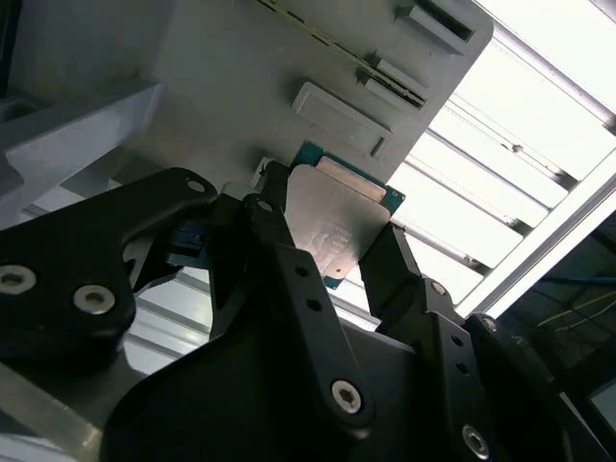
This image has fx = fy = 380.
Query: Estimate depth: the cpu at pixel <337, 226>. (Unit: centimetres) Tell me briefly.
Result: The depth is 14.4 cm.
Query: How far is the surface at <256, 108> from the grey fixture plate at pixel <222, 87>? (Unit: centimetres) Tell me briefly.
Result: The distance is about 2.1 cm.
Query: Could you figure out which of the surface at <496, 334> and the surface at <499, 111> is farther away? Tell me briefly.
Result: The surface at <499, 111> is more distant.
